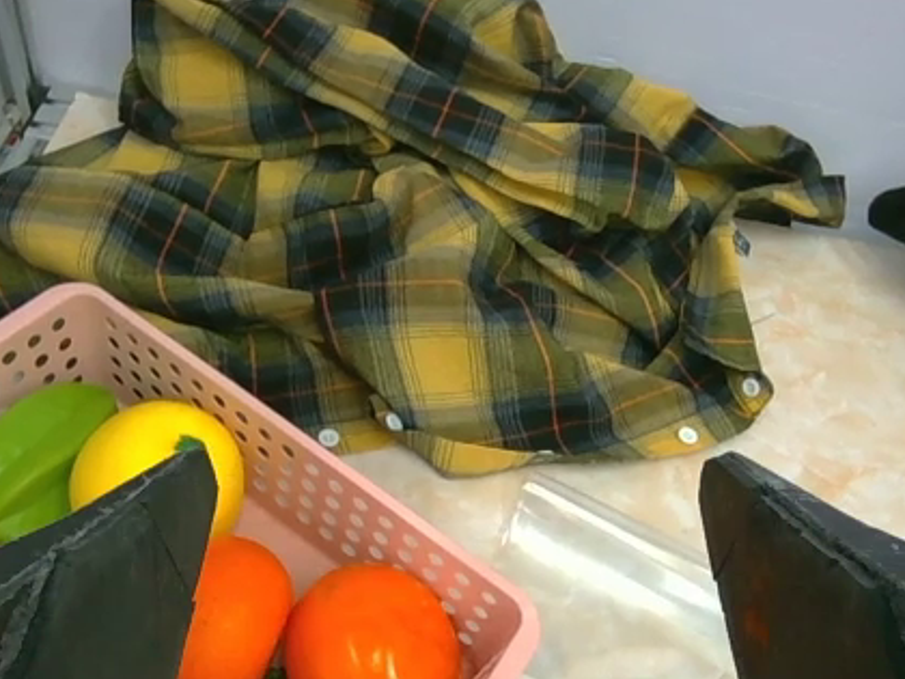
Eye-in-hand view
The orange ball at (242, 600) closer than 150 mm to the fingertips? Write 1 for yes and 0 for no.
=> 0
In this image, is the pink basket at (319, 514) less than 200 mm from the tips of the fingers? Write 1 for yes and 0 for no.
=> 0
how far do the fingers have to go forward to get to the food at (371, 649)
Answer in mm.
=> 55 mm
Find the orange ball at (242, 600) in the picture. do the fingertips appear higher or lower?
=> Higher
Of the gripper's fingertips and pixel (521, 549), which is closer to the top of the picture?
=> The gripper's fingertips
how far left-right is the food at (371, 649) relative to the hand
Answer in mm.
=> Left 36 mm
